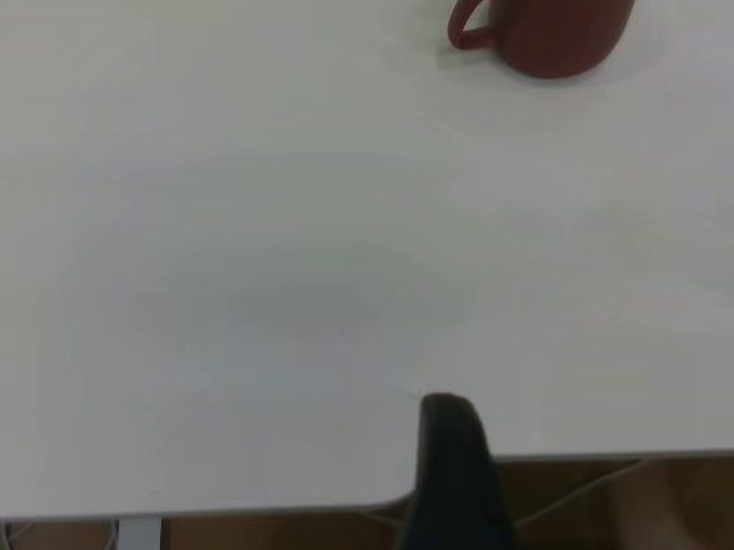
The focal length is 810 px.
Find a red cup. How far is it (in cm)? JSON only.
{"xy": [562, 7], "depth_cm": 50.1}
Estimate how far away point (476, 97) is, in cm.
56.7
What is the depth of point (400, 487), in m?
0.098
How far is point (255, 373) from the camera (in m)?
0.481
